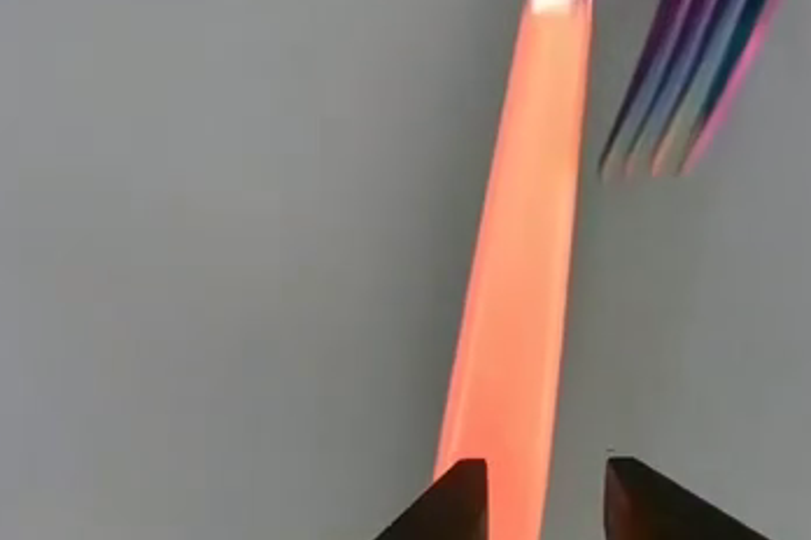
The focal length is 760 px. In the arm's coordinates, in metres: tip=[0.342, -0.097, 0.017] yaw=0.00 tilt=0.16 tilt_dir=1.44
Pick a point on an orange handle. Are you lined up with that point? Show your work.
Orange handle: at (513, 350)
Spot straight below the gripper: (525, 428)
Gap right in the image: about -0.003 m
Gap up in the image: about 0.017 m
Image right, in the arm's axes = (cos(yaw), sin(yaw)) = (cos(0.00), sin(0.00)) = (1.000, 0.000)
Image up, in the arm's axes = (-sin(yaw), cos(yaw)) = (0.000, 1.000)
Move = gap right * image right + gap up * image up = -0.003 * (1.000, 0.000) + 0.017 * (0.000, 1.000) = (-0.003, 0.017) m
Target = tip + move = (0.342, -0.097) + (-0.003, 0.017) = (0.339, -0.080) m
Distance to move = sqrt((-0.003)^2 + 0.017^2) = 0.017 m
Lined up (within 0.02 m)? 0.017 < 0.02, so yes
